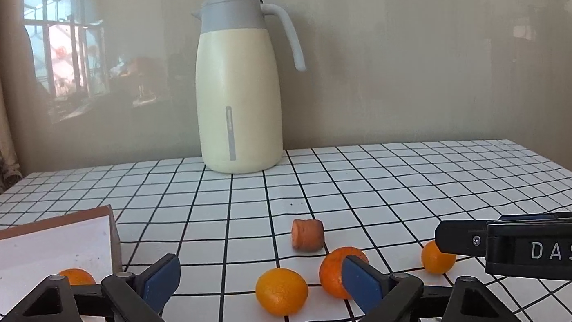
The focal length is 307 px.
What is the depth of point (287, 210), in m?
0.349
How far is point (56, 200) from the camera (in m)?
0.407
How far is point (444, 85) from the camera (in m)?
0.544
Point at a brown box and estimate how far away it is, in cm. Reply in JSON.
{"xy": [110, 230], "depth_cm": 23.3}
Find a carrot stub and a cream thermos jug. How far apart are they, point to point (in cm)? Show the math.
Carrot stub: pixel (308, 235), depth ~ 26.0 cm
Cream thermos jug: pixel (239, 87), depth ~ 41.1 cm
Difference across the image ~ 19.3 cm
Depth difference = 41.1 - 26.0 = 15.1 cm
Distance = sqrt(difference across the image**2 + depth difference**2) = sqrt(19.3**2 + 15.1**2) = 24.5 cm
